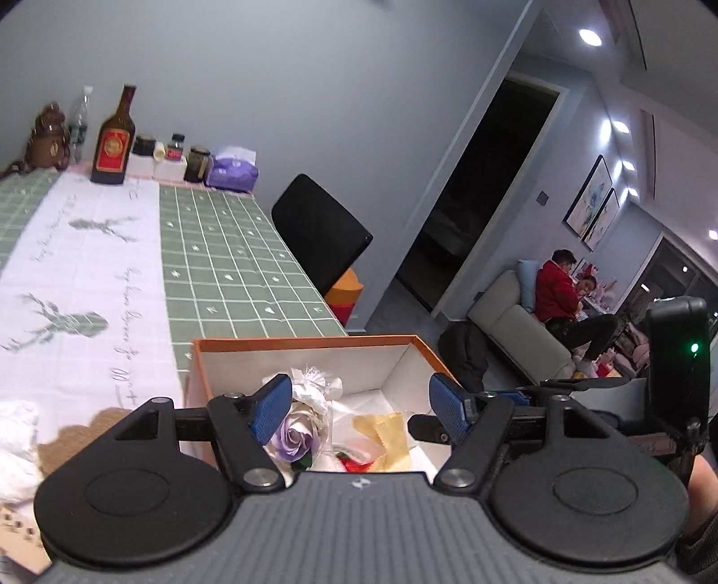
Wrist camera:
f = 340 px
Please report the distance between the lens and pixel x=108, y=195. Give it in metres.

about 0.588 m

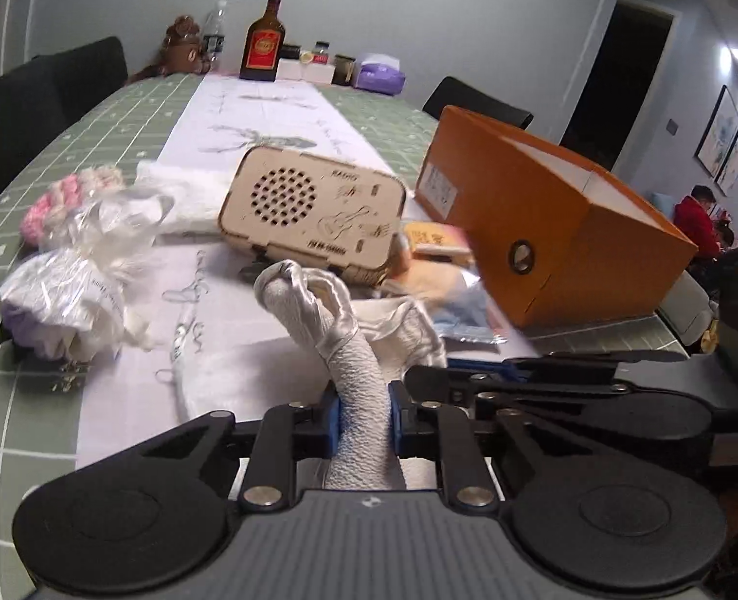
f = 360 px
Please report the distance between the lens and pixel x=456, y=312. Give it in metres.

about 0.230 m

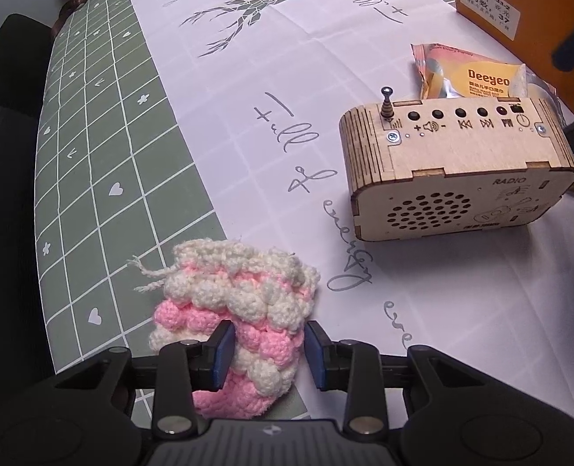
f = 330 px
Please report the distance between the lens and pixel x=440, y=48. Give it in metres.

about 0.189 m

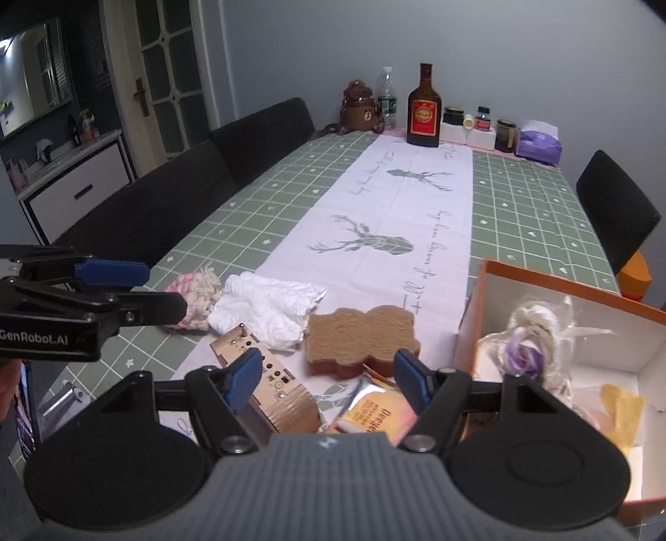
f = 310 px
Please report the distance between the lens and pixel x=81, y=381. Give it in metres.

about 0.313 m

